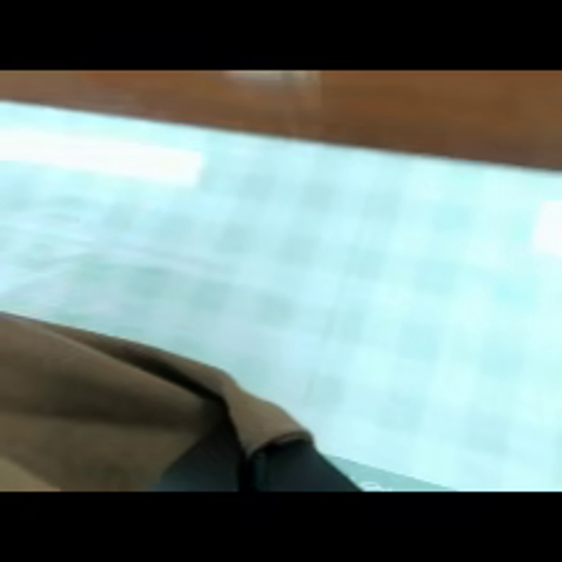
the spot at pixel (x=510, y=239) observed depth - 64 cm
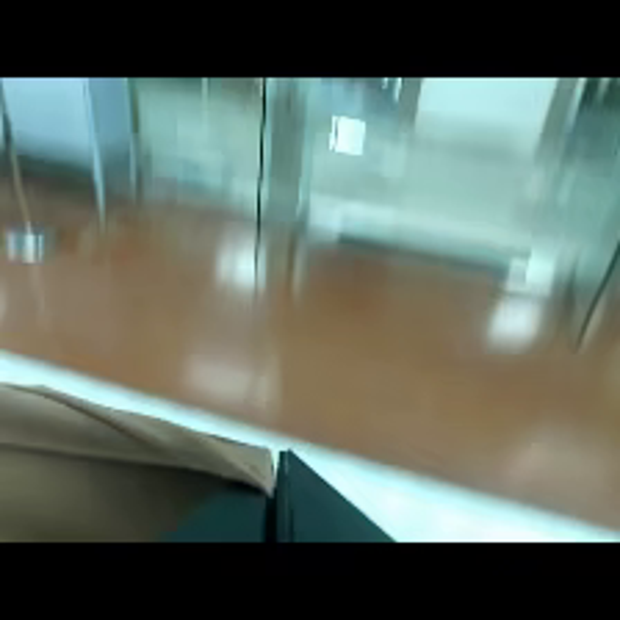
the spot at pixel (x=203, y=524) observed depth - 14 cm
